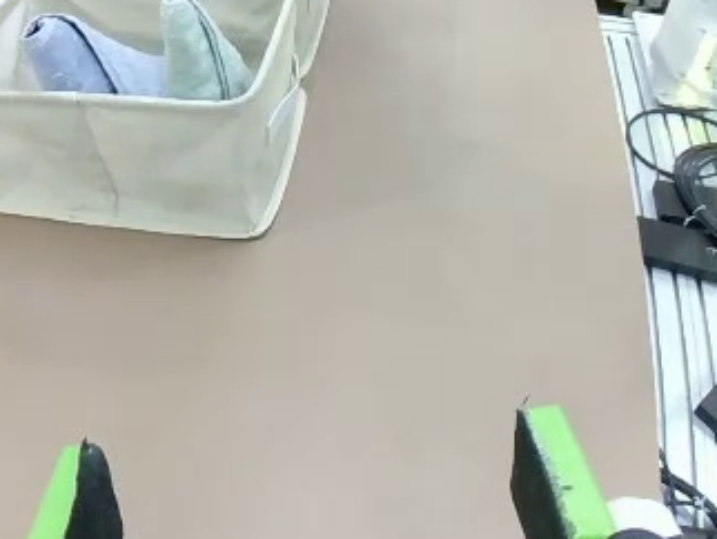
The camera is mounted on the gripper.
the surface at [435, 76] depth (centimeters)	83.3
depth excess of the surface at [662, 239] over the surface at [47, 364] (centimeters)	29.1
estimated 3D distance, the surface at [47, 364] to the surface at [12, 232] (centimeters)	15.2
